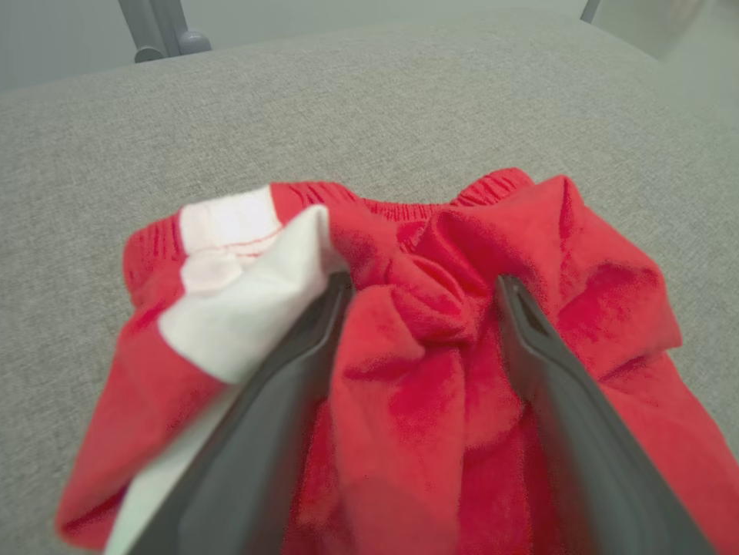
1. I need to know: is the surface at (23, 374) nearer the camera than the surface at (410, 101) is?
yes
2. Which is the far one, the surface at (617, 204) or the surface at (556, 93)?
surface at (556, 93)
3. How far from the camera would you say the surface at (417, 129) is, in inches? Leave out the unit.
8.7
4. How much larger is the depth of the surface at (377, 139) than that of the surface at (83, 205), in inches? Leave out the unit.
1.6
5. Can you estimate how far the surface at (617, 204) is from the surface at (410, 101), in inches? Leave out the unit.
5.6
